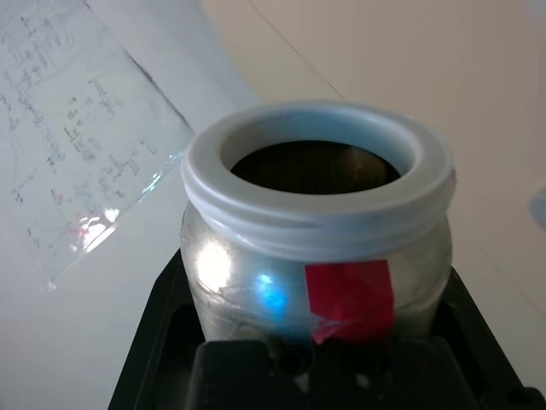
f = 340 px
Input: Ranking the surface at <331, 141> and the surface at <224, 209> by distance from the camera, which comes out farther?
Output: The surface at <331, 141>
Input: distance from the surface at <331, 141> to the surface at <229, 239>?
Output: 45 mm
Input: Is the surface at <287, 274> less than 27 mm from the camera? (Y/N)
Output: N
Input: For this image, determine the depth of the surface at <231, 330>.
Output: 71 mm
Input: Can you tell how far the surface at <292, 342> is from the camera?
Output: 65 mm
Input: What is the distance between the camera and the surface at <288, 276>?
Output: 62 mm
